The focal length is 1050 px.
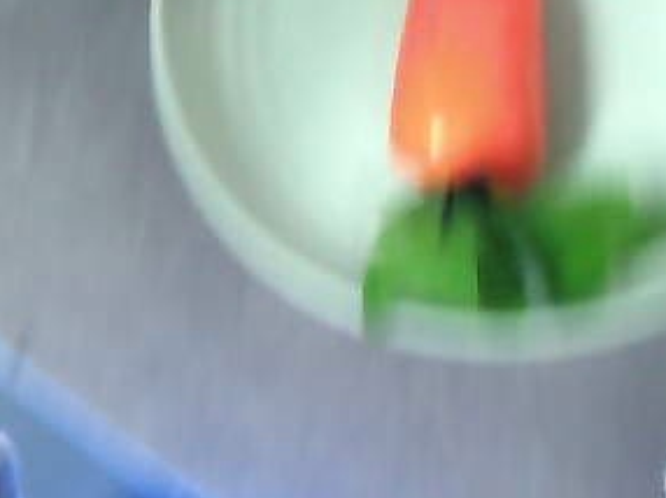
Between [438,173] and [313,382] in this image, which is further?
[313,382]

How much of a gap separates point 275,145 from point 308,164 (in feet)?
0.04

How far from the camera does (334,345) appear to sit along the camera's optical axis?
0.29m

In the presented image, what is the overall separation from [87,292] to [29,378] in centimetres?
3.2

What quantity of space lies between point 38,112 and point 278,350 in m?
0.11

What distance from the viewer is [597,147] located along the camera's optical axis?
0.27 metres

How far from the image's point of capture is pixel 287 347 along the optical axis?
0.30 meters

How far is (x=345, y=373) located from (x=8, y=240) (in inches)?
4.67

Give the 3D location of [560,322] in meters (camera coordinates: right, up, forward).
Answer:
(0.059, -0.019, 0.272)

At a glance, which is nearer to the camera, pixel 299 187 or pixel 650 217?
pixel 650 217

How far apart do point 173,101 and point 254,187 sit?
0.03 metres

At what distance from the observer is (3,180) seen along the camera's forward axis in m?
0.34

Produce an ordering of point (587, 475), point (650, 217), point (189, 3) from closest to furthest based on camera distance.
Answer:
point (650, 217), point (587, 475), point (189, 3)

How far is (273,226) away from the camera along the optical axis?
0.929 feet

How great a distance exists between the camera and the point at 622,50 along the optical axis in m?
0.28

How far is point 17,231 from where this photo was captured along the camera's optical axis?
0.33 meters

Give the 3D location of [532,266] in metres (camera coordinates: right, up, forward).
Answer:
(0.048, -0.004, 0.254)

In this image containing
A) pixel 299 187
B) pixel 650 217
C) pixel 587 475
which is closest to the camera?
pixel 650 217

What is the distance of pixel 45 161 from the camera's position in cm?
33.2

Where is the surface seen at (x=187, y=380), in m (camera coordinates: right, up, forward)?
(-0.042, -0.038, 0.305)

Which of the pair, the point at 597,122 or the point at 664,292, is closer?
the point at 664,292

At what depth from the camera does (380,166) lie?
288mm

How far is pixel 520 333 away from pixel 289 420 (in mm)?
69
